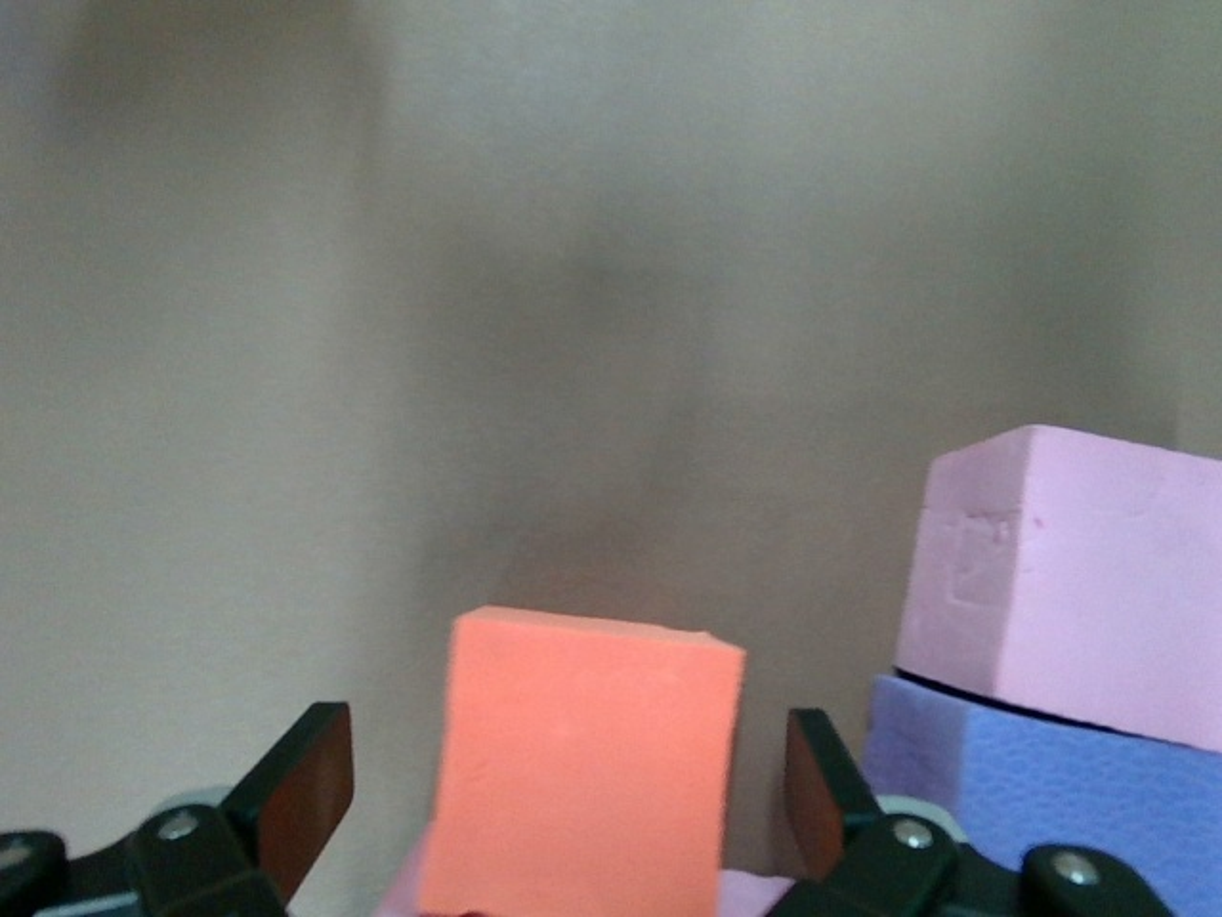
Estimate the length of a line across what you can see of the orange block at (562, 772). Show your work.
True size ≈ 5.2 cm
Opposite edges: (443, 758), (724, 791)
Apparent size = √((724 − 443)² + (791 − 758)²) = 283 px
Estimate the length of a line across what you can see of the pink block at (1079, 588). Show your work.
True size ≈ 6.3 cm
Opposite edges: (1054, 713), (1110, 440)
Apparent size = √((1110 − 1054)² + (713 − 440)²) = 279 px
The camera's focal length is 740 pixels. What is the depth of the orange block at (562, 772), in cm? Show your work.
Depth = focal length × true size / apparent size = 740 × 5.2 / 283 = 13.6 cm
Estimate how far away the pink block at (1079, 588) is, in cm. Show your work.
Depth = focal length × true size / apparent size = 740 × 6.3 / 279 = 16.7 cm
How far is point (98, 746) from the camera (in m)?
0.20
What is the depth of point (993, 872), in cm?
10.3
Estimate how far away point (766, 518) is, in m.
0.22
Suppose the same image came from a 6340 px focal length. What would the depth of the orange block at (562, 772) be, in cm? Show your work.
Depth = focal length × true size / apparent size = 6340 × 5.2 / 283 = 116.5 cm
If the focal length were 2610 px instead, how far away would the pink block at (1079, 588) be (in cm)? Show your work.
Depth = focal length × true size / apparent size = 2610 × 6.3 / 279 = 58.9 cm
